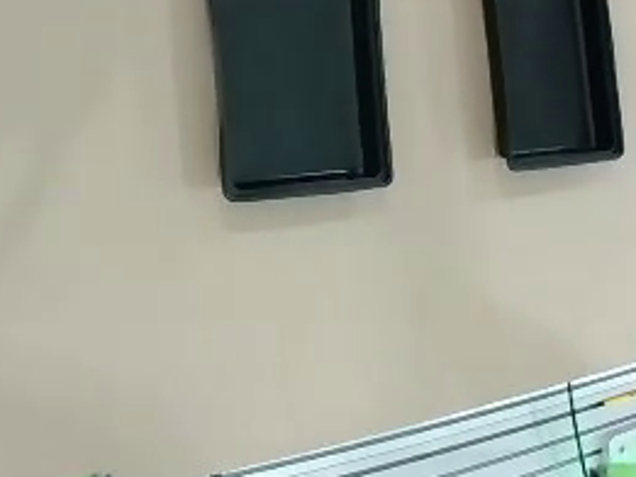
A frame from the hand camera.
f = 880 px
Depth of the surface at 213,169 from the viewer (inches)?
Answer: 25.4 in
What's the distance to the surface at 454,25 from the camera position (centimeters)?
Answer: 73.1 cm
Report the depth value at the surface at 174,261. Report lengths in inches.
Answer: 25.0 in
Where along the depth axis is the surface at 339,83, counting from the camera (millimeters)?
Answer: 684 mm
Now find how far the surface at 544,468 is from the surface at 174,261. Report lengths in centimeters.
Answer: 55.4 cm
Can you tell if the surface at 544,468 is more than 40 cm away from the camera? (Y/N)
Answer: Y
